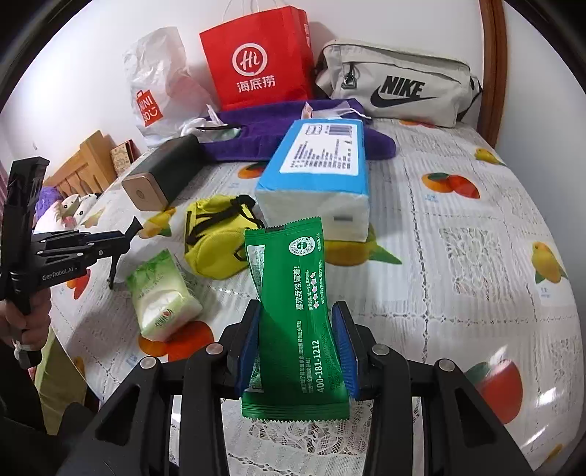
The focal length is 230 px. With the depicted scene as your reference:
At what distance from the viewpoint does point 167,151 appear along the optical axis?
27.2 cm

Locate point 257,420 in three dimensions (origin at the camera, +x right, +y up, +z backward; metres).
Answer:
(-0.025, -0.107, -0.109)

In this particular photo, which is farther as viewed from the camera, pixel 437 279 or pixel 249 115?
pixel 249 115

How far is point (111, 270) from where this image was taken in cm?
19.2

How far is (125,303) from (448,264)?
315mm

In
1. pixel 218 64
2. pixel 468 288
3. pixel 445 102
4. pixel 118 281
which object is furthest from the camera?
pixel 218 64

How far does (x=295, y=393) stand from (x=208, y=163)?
362 millimetres

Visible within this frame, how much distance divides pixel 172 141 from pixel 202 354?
356 millimetres

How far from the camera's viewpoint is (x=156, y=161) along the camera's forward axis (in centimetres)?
25.5

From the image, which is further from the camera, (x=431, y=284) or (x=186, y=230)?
(x=186, y=230)

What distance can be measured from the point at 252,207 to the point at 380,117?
37.2 cm

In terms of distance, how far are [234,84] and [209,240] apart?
461mm

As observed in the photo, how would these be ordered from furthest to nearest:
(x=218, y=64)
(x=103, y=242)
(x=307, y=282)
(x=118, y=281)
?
(x=218, y=64), (x=118, y=281), (x=103, y=242), (x=307, y=282)

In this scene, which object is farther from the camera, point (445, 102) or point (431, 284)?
point (445, 102)

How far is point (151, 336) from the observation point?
136mm

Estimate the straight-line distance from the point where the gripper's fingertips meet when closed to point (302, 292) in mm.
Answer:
18

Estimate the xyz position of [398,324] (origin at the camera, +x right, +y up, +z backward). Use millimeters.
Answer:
(70, -52, -139)

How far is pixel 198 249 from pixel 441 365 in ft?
0.563

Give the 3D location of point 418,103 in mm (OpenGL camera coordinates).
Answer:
(245, 294, -340)

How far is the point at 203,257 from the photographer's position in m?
0.168

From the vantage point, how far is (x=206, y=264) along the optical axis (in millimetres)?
171

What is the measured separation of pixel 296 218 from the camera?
18.4 cm

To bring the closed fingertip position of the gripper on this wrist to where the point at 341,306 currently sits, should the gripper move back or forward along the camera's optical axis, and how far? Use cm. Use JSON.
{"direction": "back", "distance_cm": 2.3}

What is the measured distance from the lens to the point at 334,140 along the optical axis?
203 millimetres

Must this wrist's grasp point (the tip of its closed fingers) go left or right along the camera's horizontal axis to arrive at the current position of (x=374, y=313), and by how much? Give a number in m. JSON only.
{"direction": "right", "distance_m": 0.053}

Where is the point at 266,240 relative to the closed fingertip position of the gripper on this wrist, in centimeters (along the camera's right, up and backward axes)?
(-2.1, 4.2, -1.6)

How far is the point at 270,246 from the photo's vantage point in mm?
141
